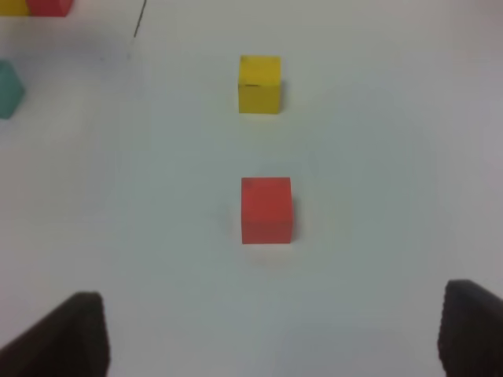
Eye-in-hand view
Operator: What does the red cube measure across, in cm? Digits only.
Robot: 4
